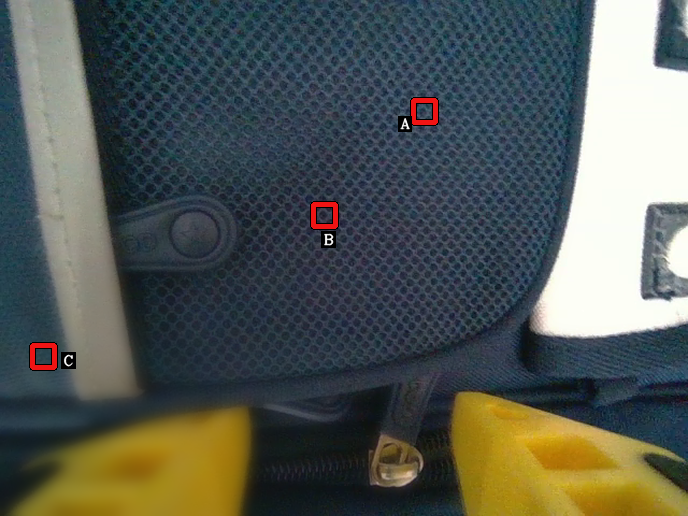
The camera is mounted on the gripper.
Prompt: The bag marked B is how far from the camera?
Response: Approximately 0.080 m.

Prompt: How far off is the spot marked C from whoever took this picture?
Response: The spot marked C sits about 0.076 m away.

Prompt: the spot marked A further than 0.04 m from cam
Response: Yes

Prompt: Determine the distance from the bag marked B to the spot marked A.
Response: Straight line: 0.028 m.

